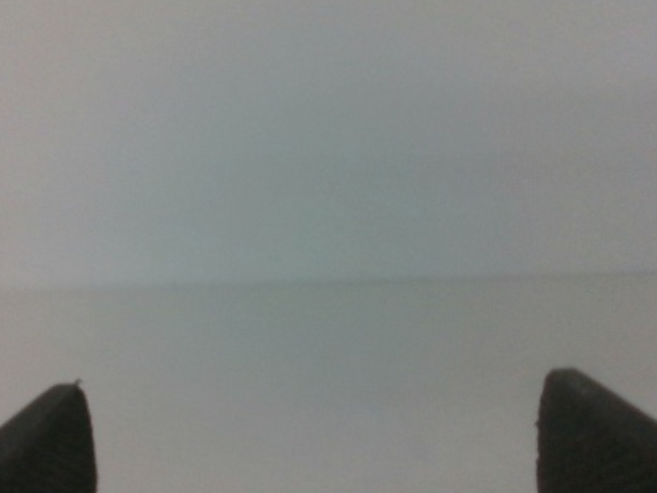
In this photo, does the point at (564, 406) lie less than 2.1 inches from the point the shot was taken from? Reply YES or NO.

NO

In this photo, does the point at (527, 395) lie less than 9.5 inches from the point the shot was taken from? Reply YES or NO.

NO

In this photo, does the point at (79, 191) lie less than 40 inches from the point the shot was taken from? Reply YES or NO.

YES

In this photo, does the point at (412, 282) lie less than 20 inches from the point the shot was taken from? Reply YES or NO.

NO

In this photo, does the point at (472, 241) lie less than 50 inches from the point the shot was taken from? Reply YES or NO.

YES

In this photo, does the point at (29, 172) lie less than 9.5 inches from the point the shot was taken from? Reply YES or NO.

NO

